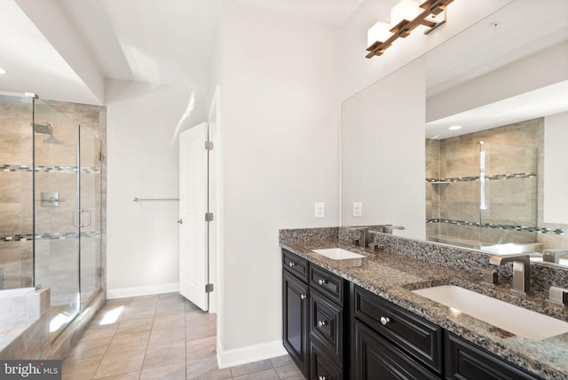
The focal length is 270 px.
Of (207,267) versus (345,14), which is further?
(207,267)

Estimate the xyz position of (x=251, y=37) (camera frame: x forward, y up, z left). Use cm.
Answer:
(211, 119, 25)

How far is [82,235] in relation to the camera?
3.03 metres

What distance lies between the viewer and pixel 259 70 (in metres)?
2.14

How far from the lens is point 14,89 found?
2.79m

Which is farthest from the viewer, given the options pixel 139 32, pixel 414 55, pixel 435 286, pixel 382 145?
pixel 139 32

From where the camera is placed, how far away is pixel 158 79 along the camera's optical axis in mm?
3492

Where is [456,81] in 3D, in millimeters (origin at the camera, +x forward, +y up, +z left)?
(1438, 576, -915)

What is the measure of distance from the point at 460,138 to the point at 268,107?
4.40 feet

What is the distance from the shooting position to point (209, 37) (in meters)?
2.61

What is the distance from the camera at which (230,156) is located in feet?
6.72

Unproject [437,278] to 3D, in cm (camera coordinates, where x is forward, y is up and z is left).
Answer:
(122, -40, -69)

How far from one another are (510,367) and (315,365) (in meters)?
1.22

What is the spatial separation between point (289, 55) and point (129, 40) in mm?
1636

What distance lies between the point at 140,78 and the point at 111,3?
4.66 feet

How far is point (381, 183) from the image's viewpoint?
2.03 m

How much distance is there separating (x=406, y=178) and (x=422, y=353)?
1.11 meters

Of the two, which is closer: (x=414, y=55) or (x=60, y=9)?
(x=414, y=55)

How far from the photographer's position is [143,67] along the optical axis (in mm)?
3193

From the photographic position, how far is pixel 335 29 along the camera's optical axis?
2.39 m

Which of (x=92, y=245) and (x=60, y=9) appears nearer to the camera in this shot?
(x=60, y=9)

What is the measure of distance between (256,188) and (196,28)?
1.60 metres

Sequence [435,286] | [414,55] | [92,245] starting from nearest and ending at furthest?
[435,286]
[414,55]
[92,245]
